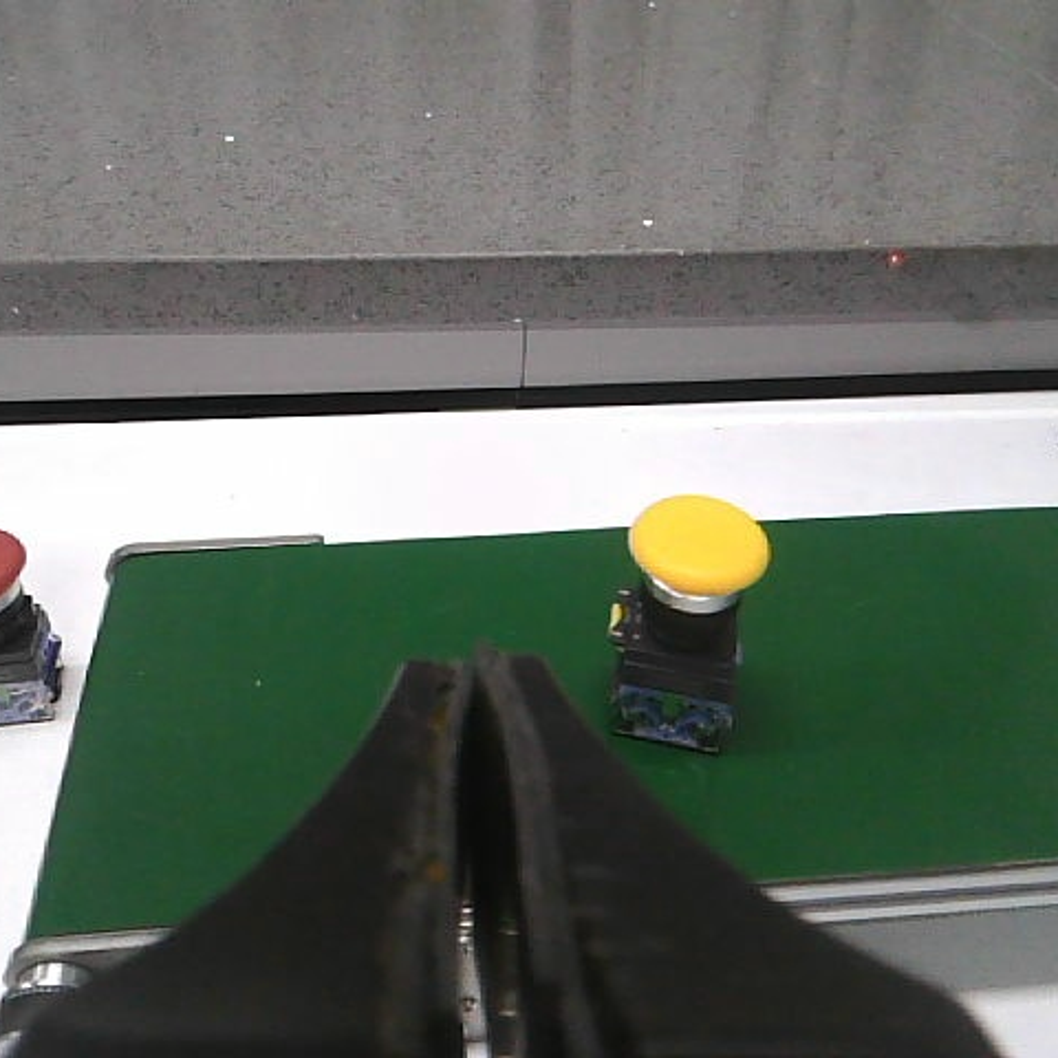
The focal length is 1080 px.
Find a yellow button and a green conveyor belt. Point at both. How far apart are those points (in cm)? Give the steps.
Yellow button: pixel (699, 545), depth ≈ 31.5 cm
Green conveyor belt: pixel (955, 704), depth ≈ 34.8 cm
Offset across the image ≈ 10.3 cm
Depth offset = 34.8 - 31.5 = 3.3 cm
Straight-line distance = √(offset across the image² + depth offset²) = √(10.3² + 3.3²) = 10.8 cm
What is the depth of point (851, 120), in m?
0.672
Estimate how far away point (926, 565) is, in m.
0.399
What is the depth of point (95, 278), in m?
0.532
